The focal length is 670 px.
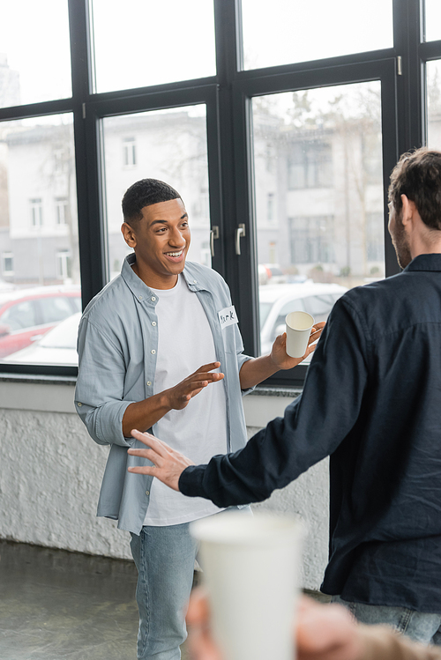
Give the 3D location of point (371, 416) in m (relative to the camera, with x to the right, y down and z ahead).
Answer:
(0.25, 0.15, 1.13)

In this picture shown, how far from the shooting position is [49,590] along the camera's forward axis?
10.1 ft

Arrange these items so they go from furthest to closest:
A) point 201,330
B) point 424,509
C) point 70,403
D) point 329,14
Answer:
point 70,403 > point 329,14 > point 201,330 > point 424,509

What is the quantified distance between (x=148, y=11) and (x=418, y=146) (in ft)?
5.03

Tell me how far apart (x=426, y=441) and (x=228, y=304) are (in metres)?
0.91

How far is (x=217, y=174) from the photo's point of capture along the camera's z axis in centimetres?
312

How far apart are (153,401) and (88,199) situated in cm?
212

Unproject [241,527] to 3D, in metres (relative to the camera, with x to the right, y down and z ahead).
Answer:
(0.01, 0.12, 0.42)

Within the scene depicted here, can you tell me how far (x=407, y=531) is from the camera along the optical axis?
109 centimetres

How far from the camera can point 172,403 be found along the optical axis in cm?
152

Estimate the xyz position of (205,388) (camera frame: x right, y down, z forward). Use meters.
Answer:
(-0.04, 0.16, 1.80)

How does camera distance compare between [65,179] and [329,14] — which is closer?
[329,14]

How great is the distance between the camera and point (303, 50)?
2.93 meters

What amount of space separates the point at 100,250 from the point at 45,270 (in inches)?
16.7

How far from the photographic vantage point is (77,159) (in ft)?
11.4

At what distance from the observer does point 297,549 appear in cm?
40

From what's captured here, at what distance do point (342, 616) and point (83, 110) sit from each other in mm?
3289

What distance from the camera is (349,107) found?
287cm

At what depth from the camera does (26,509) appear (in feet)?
11.8

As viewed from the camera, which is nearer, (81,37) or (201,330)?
(201,330)

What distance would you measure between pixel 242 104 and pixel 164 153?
1.57 ft

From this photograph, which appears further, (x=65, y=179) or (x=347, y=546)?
(x=65, y=179)

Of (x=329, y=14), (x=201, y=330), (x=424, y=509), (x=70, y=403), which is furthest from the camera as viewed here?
(x=70, y=403)
